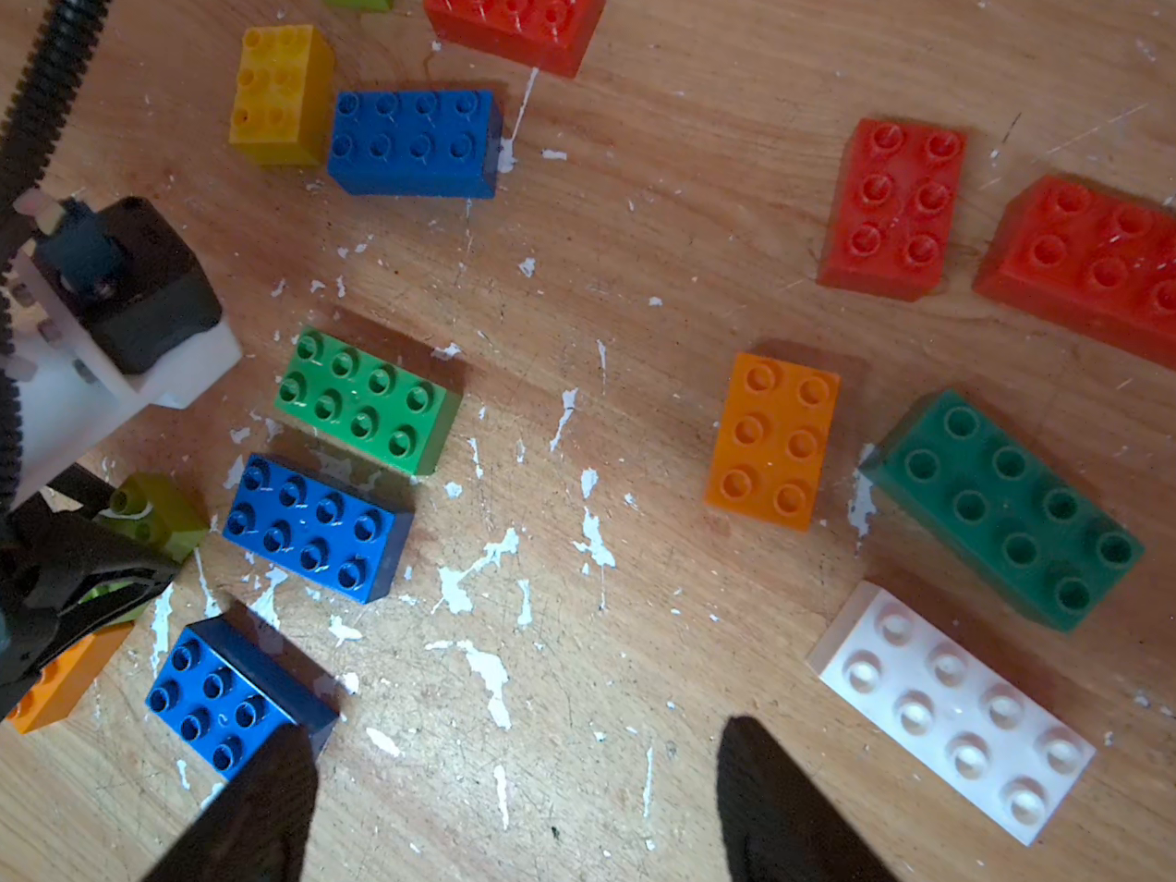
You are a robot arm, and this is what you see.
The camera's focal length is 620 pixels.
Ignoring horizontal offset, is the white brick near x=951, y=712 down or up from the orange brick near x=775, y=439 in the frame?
down
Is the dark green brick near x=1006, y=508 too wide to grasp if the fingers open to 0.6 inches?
yes
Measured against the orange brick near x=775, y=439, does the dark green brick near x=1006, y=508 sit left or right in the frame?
right
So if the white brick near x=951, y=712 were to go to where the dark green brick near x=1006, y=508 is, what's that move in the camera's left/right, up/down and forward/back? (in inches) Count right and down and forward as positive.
[0.7, -2.1, 0.1]
